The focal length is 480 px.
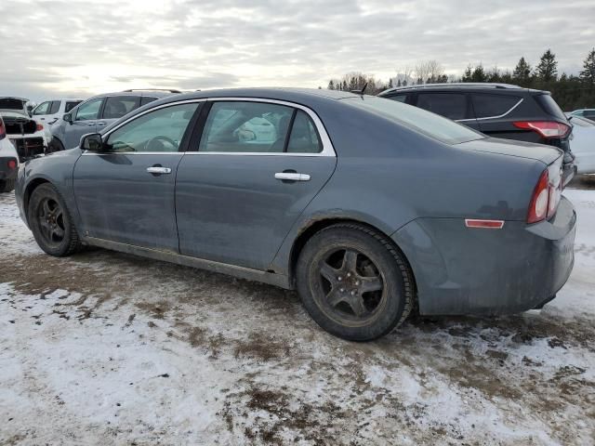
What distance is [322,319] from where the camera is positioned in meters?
3.06

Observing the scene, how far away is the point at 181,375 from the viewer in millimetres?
2590

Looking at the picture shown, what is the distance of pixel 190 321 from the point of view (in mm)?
3248

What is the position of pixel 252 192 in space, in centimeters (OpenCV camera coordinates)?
(-30, -20, 315)

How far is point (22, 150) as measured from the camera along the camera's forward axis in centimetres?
1073

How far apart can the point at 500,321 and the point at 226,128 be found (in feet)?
7.64

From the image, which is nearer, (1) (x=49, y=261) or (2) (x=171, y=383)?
(2) (x=171, y=383)

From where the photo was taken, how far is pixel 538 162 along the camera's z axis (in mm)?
2564

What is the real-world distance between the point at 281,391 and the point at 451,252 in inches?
45.8

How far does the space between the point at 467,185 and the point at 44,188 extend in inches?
151

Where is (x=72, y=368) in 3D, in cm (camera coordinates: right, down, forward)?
(-124, 80, 265)

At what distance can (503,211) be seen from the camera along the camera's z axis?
2.46 meters

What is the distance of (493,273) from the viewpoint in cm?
255

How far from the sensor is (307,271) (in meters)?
3.06

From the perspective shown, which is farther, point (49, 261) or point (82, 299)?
point (49, 261)

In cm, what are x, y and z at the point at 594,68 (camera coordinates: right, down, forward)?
(4093, -2133, 6619)

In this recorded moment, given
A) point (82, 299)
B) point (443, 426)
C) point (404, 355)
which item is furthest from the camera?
point (82, 299)

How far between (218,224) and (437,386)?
176 cm

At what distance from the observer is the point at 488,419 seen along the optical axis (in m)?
2.26

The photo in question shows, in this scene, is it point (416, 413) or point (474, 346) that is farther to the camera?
point (474, 346)

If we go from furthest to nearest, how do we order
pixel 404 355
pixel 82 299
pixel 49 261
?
pixel 49 261
pixel 82 299
pixel 404 355

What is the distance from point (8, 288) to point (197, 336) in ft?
5.94

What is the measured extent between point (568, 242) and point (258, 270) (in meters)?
1.89
